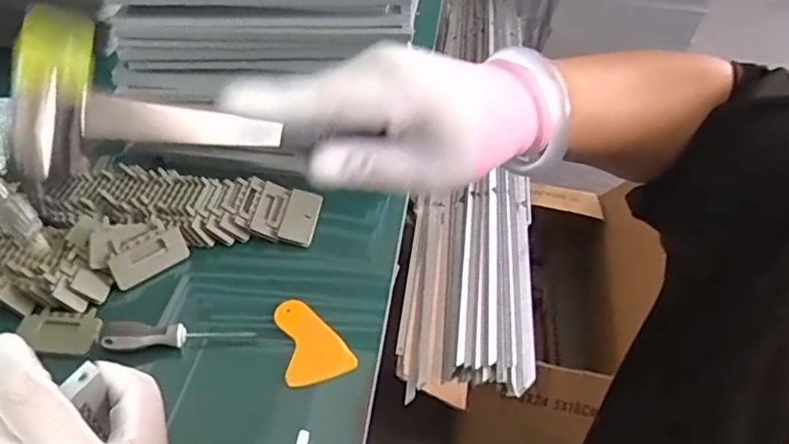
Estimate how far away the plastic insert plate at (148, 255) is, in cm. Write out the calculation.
Opposite edges: (112, 276), (183, 238)
Real size ≈ 9.4 cm
Size in the image = √((183 - 112)² + (276 - 238)²) = 81 px
Focal length ≈ 590 px
Depth = focal length · real size / size in the image = 590 · 9.4 / 81 = 68.5 cm
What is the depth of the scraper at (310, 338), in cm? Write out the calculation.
Opposite edges: (293, 298), (311, 386)
Real size ≈ 9.4 cm
Size in the image = √((311 - 293)² + (386 - 298)²) = 90 px
Depth = focal length · real size / size in the image = 590 · 9.4 / 90 = 61.6 cm
